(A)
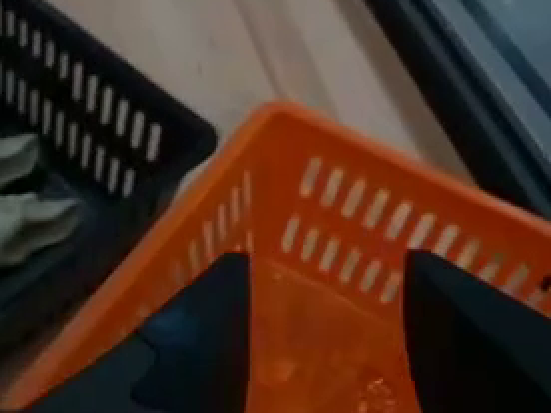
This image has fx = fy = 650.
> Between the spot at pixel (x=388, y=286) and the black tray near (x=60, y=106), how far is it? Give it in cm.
~12.1 centimeters
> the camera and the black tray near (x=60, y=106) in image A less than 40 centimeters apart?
yes
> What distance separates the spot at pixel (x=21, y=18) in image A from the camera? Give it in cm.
~20.7 centimeters
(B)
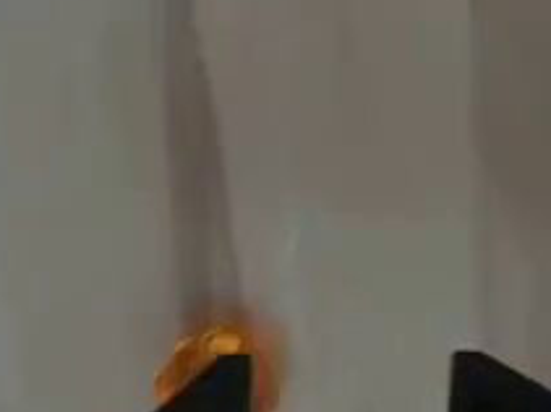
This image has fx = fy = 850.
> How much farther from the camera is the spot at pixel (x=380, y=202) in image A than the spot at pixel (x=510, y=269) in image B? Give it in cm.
3.7 centimeters
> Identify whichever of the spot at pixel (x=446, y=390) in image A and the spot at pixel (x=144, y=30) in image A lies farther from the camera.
the spot at pixel (x=144, y=30) in image A
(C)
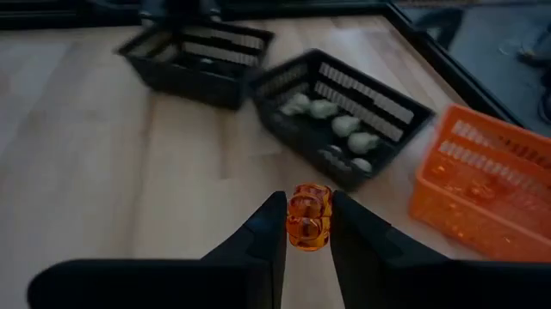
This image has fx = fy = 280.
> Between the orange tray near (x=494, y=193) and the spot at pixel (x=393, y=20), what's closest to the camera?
the orange tray near (x=494, y=193)
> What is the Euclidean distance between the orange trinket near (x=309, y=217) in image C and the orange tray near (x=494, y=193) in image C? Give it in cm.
~26.7 centimeters
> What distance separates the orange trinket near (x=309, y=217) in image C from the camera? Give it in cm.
~9.0 centimeters
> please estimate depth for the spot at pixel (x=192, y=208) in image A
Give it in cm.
~15.8 centimeters
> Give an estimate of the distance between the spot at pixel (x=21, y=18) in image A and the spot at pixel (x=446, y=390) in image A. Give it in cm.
~18.1 centimeters
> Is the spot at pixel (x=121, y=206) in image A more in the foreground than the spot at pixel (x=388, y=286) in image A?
yes
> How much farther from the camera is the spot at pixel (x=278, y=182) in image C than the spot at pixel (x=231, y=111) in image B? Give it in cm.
11.8 centimeters
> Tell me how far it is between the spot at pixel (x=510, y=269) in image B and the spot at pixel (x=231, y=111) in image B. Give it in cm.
~5.8 centimeters
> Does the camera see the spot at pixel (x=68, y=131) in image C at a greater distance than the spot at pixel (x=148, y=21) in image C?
no
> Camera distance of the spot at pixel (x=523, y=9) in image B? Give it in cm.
~14.0 centimeters
